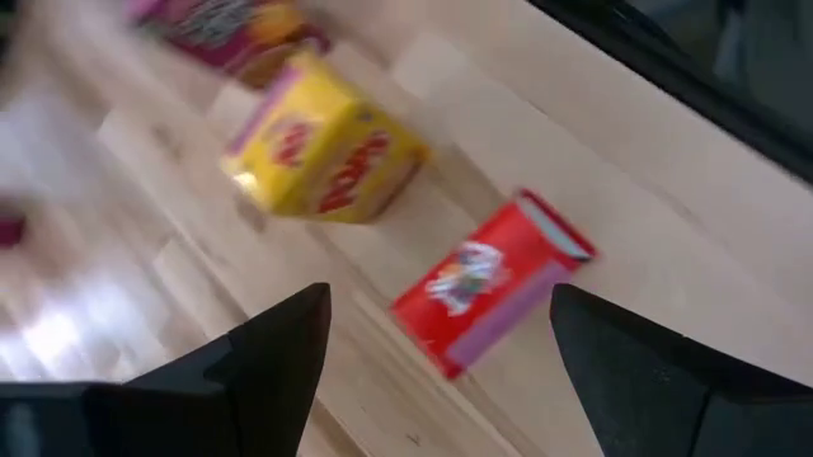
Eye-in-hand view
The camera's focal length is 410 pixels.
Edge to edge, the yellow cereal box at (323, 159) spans 6.6cm.
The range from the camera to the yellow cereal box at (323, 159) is 19.2cm.
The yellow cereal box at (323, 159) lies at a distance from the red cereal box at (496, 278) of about 9.7cm.
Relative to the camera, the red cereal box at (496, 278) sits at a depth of 15.2cm.
